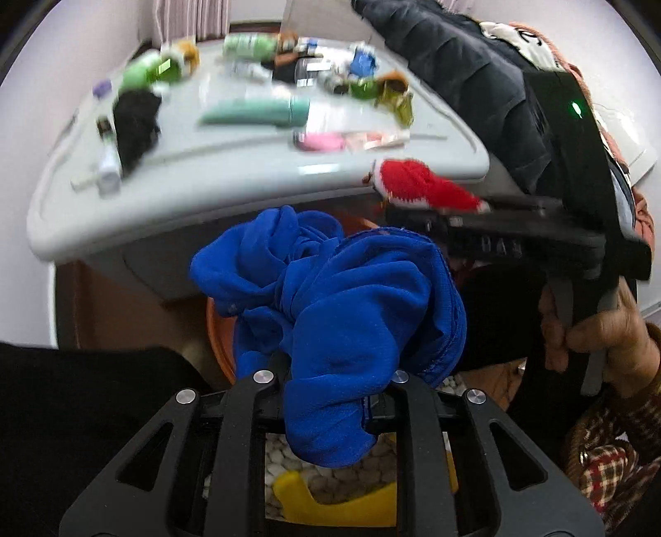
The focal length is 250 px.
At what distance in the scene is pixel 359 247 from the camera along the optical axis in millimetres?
103

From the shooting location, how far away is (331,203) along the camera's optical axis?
0.24 metres

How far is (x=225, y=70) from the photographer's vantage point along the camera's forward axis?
27.9 cm

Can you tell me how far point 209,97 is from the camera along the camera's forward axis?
24.1 centimetres

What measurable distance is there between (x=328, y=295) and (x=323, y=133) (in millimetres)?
205

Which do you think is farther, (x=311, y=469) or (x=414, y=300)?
(x=311, y=469)

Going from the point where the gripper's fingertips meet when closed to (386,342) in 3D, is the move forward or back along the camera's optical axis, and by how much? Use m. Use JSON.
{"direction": "back", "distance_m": 0.050}

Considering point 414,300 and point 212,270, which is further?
point 212,270

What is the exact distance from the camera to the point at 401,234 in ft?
0.33

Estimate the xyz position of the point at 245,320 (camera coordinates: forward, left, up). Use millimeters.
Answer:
(121, 44, -26)

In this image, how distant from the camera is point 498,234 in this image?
92mm

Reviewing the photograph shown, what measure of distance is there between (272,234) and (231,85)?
28.7cm

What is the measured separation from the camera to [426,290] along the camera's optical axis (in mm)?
88

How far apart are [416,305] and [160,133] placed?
0.29 metres

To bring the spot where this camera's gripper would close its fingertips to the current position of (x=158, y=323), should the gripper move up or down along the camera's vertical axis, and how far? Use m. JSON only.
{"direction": "down", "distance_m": 0.085}

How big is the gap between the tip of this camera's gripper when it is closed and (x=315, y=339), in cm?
4.8

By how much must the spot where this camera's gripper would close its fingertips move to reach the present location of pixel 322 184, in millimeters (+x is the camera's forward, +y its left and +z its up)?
(86, 9, 109)

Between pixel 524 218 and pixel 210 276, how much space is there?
0.539 feet

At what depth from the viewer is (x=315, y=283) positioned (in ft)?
0.33

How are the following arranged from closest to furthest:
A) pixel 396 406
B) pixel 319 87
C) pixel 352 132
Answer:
pixel 396 406, pixel 352 132, pixel 319 87

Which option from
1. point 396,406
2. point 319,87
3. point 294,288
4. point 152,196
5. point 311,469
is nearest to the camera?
point 396,406

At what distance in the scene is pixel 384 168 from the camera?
163mm

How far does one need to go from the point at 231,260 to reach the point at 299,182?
0.11m

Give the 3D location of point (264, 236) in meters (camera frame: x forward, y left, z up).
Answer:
(0.127, 0.035, 0.016)

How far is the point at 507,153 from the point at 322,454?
50.4cm

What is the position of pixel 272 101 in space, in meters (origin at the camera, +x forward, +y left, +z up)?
(0.217, 0.063, 0.172)

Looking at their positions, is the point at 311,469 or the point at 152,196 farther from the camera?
the point at 311,469
